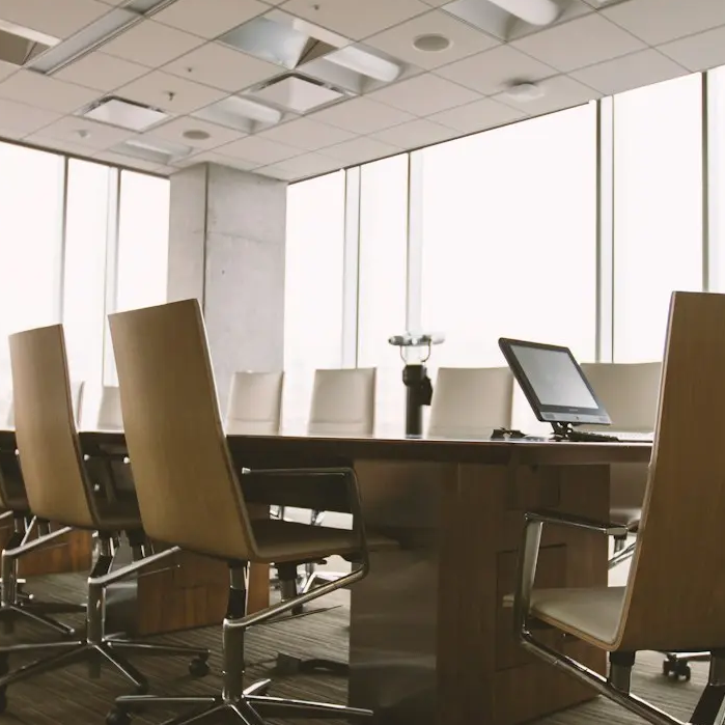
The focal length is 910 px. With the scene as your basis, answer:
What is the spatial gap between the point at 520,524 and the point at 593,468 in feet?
1.32

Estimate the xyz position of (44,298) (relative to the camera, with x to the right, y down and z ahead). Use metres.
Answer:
(-3.27, -0.65, 9.46)

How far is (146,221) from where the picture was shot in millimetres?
10119

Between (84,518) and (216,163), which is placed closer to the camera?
(84,518)

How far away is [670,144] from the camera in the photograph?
7081 mm

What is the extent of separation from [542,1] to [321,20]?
1.46 metres

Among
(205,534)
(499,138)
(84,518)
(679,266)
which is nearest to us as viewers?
(205,534)

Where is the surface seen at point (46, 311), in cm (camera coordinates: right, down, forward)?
(-326, -52, 948)

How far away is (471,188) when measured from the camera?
8.60 m

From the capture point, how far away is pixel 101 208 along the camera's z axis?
9.94 metres

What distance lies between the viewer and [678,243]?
696 centimetres

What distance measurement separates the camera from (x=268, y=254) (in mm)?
9741

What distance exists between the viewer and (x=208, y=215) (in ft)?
30.4

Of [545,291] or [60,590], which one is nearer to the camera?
[60,590]

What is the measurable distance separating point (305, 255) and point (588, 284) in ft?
11.8

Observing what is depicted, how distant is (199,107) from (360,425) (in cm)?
388

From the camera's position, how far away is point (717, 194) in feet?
22.3

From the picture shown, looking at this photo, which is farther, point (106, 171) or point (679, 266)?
point (106, 171)

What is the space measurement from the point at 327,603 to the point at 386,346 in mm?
5028

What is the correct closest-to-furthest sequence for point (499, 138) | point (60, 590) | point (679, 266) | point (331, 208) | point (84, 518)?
point (84, 518) → point (60, 590) → point (679, 266) → point (499, 138) → point (331, 208)

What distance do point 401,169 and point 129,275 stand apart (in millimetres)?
3263

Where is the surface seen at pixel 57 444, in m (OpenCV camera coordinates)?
(-0.93, 0.25, 2.79)

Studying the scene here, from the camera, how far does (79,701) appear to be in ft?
9.33
